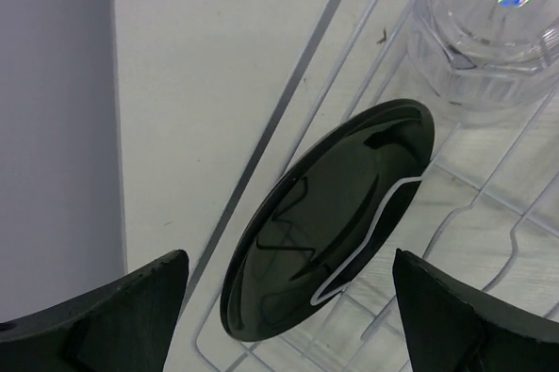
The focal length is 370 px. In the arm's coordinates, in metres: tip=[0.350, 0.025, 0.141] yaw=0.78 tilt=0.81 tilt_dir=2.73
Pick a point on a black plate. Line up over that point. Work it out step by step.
Black plate: pixel (284, 228)
Where the gripper would land: (358, 229)
Error right in the picture ≈ -0.001 m
Error up in the picture ≈ 0.019 m
Picture right, in the arm's axes = (cos(yaw), sin(yaw)) = (cos(0.78), sin(0.78)) = (0.711, 0.703)
Picture up, in the arm's axes = (-sin(yaw), cos(yaw)) = (-0.703, 0.711)
Move = error right × picture right + error up × picture up = -0.001 × (0.711, 0.703) + 0.019 × (-0.703, 0.711) = (-0.014, 0.013) m
Goal = tip + move = (0.350, 0.025) + (-0.014, 0.013) = (0.336, 0.038) m
Length of the move = √((-0.014)² + 0.013²) = 0.019 m
Already lined up (within 0.02 m)? 0.019 < 0.02, so yes
